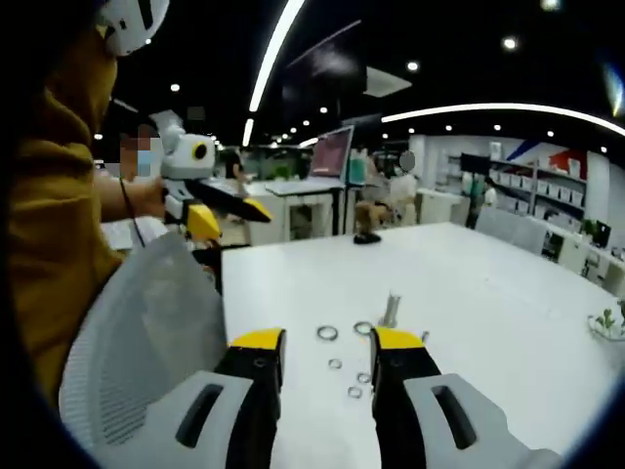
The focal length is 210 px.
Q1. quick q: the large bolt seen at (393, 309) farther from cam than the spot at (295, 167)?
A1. No

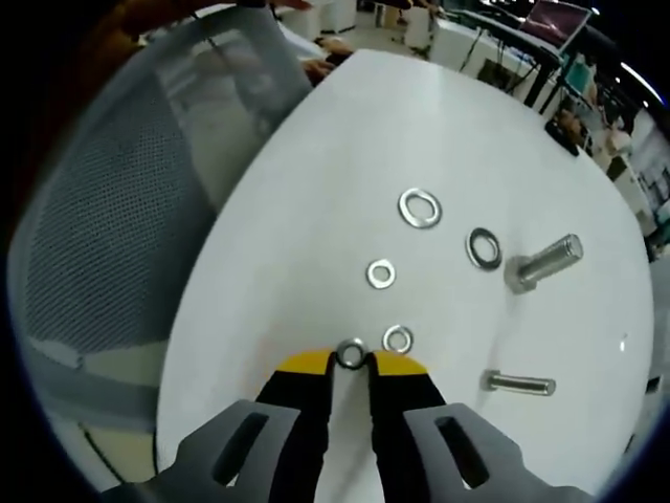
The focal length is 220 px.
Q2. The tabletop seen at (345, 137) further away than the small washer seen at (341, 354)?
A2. Yes

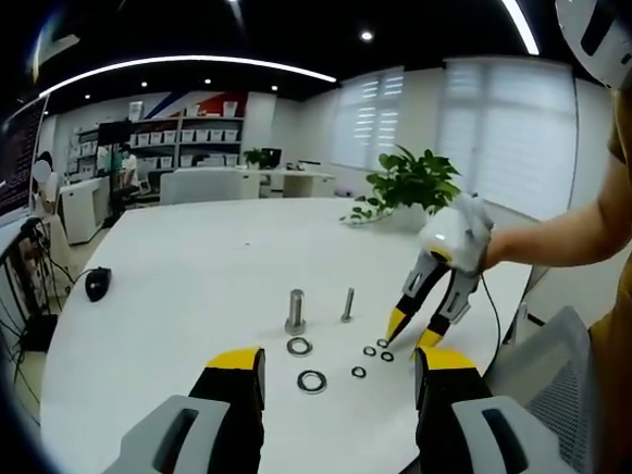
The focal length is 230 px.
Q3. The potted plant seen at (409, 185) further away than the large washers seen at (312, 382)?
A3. Yes

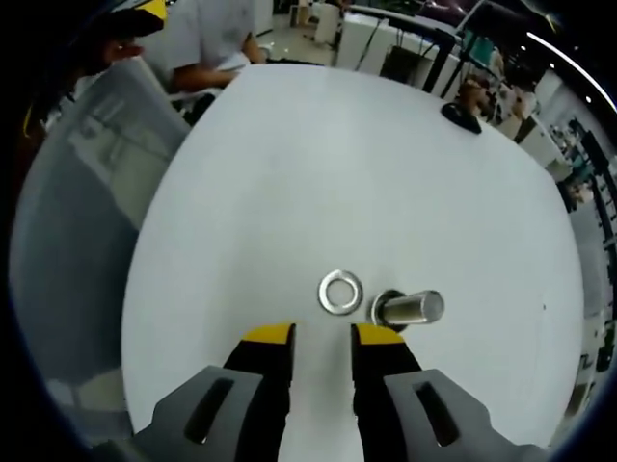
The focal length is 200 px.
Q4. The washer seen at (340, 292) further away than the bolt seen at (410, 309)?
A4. Yes

